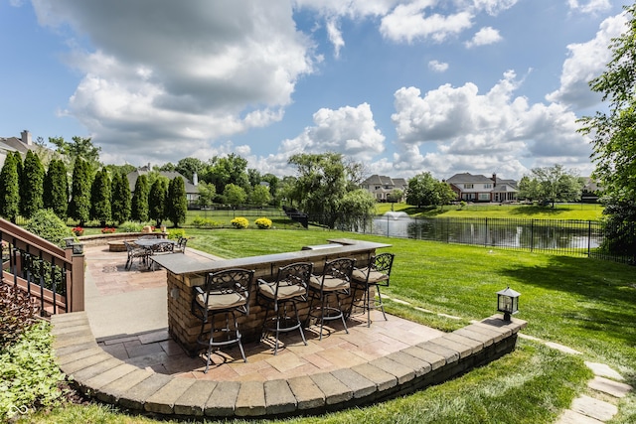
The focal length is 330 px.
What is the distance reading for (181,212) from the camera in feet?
67.4

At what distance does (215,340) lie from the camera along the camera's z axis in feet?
11.6

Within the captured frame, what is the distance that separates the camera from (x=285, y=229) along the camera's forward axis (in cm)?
2111

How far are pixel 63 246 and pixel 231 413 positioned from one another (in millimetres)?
5330

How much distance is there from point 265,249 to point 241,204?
1716 inches

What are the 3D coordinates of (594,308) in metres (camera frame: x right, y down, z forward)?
(4.85, 1.69, 5.70)

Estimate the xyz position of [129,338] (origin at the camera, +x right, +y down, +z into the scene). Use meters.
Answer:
(-2.34, 1.57, 4.05)

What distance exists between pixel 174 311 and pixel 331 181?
24.4m

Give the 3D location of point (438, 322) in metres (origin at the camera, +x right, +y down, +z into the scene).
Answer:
(1.67, 1.53, 4.51)

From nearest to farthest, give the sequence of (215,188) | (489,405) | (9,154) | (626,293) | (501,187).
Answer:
(489,405) → (626,293) → (9,154) → (215,188) → (501,187)

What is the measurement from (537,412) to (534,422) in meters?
0.15

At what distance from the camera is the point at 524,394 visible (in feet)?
8.92

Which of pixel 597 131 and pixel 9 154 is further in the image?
pixel 9 154

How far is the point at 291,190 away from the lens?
29.8 meters

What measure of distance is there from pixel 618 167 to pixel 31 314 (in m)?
13.4

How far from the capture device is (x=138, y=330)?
433 centimetres

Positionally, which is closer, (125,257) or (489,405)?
(489,405)

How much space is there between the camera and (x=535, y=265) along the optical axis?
9.87 metres

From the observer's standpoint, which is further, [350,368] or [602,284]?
[602,284]

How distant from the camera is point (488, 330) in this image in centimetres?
354

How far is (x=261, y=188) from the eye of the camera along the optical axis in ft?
185

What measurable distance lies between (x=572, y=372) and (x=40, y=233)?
7.79 m

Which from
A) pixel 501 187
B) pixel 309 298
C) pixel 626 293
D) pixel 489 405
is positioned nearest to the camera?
pixel 489 405
